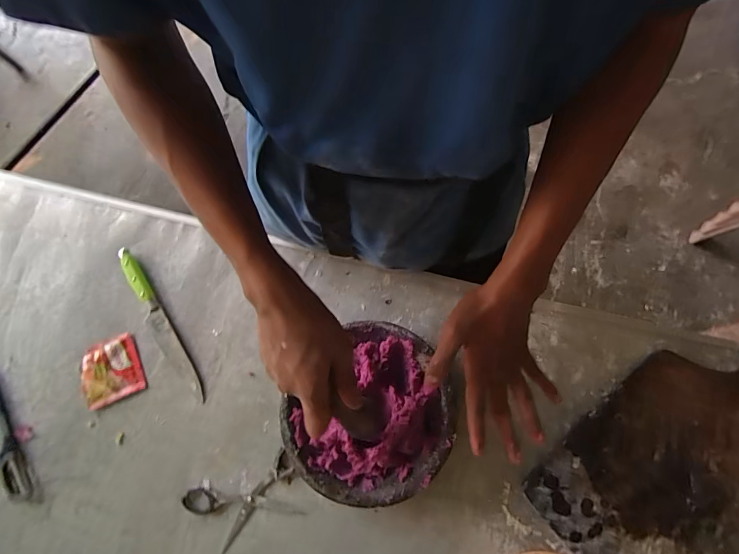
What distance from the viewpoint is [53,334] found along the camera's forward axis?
0.542m

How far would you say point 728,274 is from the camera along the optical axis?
48.16 inches

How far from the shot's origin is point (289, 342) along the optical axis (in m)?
0.337

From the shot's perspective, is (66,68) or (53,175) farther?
(66,68)

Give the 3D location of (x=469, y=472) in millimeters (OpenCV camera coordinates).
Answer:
(120, 235, 472)

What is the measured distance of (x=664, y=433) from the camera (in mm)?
459

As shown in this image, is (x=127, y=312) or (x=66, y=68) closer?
(x=127, y=312)

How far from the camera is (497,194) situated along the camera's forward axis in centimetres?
42.5

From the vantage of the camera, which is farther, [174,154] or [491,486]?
[491,486]

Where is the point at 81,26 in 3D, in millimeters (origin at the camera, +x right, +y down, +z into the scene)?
(-165, -143, 225)

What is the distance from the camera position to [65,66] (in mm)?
1596

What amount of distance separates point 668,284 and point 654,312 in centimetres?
11.3

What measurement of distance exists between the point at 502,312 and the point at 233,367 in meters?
0.354

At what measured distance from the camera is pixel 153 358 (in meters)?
0.535

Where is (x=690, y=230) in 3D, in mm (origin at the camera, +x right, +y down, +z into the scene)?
(1028, -148, 1254)

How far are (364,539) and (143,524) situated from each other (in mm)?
272

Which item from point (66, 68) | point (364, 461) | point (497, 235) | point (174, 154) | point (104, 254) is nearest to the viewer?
point (174, 154)

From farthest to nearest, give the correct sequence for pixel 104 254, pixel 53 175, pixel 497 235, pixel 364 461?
pixel 53 175, pixel 104 254, pixel 497 235, pixel 364 461

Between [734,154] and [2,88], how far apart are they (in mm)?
2664

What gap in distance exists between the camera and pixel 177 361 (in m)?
0.532

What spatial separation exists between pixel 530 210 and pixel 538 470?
0.309 m

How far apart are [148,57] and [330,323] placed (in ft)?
0.817

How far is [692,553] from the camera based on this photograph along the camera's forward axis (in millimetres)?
425
